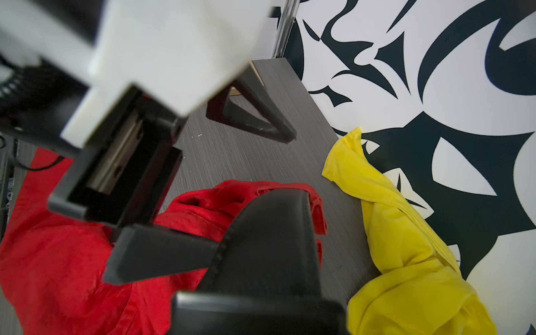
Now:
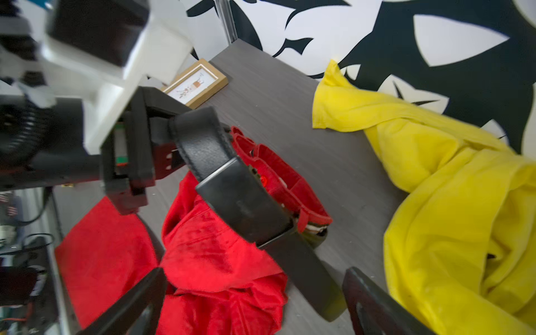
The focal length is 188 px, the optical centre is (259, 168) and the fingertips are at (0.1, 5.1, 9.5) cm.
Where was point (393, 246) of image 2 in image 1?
[352, 314]
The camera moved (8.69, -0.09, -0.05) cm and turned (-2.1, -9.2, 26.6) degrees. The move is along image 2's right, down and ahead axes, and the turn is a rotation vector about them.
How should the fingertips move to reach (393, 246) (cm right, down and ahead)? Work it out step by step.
Same point in image 1: (352, 314)
Lens distortion: small, but non-square pixels can throw off triangulation
Estimated depth ≈ 27.0 cm
Right of the camera ≈ 19.4 cm
Down from the camera ≈ 10.4 cm
From the fingertips = (right, down, depth) - fingertips = (19.4, 10.4, 27.0) - (0.1, 5.1, 9.5) = (19.3, 5.3, 17.5) cm
Would closing now pinch that exact spot? no
